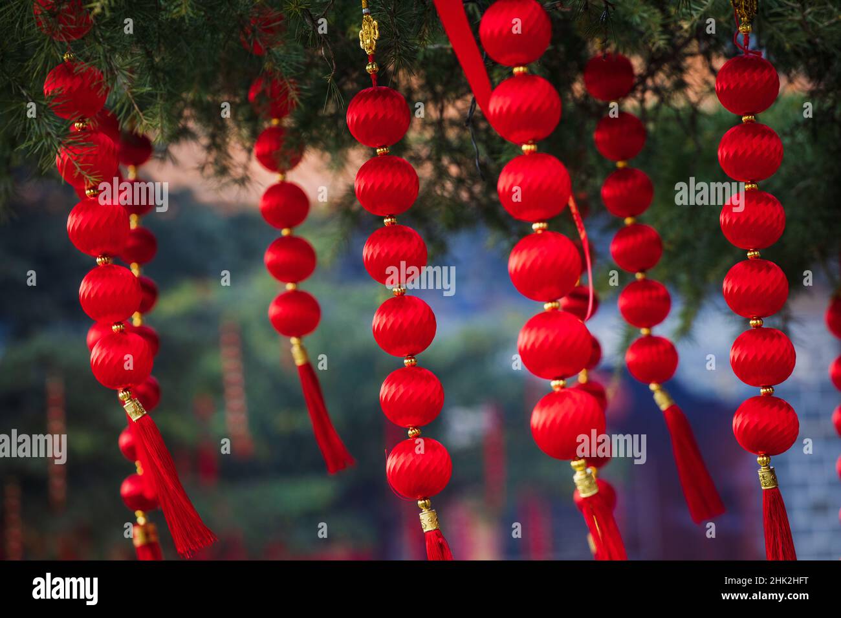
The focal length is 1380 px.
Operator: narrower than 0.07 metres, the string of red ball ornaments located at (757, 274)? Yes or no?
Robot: Yes.
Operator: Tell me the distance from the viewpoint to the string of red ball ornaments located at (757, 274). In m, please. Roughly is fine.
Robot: Approx. 1.3 metres.
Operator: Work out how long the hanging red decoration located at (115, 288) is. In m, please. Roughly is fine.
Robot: Approx. 0.5 metres.
